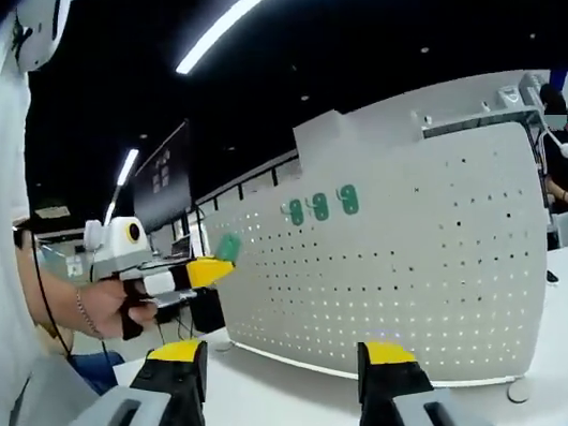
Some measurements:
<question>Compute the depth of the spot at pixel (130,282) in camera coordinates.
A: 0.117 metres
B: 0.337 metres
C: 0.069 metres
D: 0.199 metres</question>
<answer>D</answer>
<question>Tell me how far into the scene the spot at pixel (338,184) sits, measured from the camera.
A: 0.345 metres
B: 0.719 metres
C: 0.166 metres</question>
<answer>A</answer>
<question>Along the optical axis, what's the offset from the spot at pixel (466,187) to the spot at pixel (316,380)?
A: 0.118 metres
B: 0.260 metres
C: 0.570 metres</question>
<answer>A</answer>
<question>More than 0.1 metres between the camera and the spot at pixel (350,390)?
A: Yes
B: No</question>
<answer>A</answer>
